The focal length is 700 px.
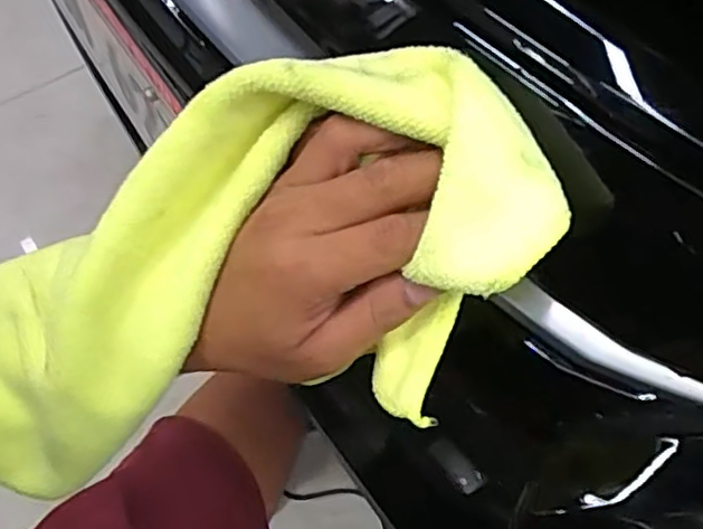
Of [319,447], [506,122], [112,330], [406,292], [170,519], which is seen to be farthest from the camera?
[319,447]

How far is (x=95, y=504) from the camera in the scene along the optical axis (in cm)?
58.9

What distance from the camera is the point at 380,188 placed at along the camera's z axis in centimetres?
26.2

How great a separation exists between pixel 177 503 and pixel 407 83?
448 mm

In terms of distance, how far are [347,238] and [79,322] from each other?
0.440 ft

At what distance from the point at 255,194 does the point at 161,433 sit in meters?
0.411

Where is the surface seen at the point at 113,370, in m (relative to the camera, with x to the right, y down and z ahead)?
(-0.107, 0.048, 0.313)

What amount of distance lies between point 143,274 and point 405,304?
0.385 feet

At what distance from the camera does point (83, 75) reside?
1528mm

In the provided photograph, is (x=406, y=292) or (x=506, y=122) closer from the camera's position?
(x=506, y=122)

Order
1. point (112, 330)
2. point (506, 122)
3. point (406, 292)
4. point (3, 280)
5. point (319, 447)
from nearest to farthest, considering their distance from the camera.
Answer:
point (506, 122) < point (406, 292) < point (112, 330) < point (3, 280) < point (319, 447)

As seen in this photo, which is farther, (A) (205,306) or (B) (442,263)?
(A) (205,306)

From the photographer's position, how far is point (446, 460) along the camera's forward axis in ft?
1.603

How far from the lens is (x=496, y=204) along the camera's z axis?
0.236m

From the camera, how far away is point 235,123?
0.284m

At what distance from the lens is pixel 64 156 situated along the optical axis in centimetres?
161.3

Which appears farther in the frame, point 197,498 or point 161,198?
point 197,498

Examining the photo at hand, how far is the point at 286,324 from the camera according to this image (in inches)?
10.85

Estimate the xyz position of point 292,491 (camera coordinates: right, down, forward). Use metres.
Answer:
(-0.093, 0.358, 1.095)

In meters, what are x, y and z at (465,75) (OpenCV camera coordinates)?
(0.041, -0.068, 0.258)

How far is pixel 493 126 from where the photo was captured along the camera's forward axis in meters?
0.244

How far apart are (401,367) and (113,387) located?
0.131 m
